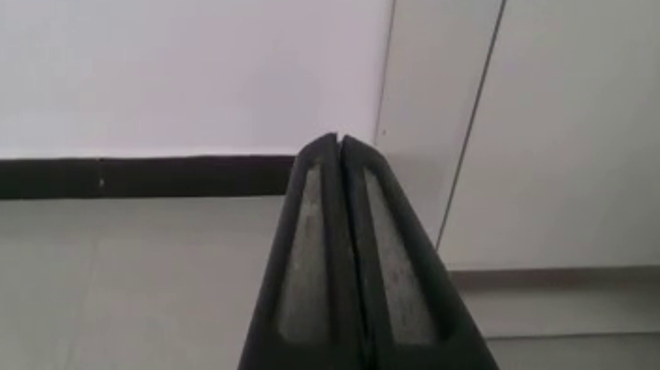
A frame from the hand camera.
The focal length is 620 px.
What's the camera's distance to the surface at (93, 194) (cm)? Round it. Roughly 90 centimetres.
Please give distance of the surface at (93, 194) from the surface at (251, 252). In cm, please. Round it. It comes to 26 centimetres.
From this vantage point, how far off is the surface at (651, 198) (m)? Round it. That's 0.68 metres.
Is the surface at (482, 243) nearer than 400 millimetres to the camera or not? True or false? false
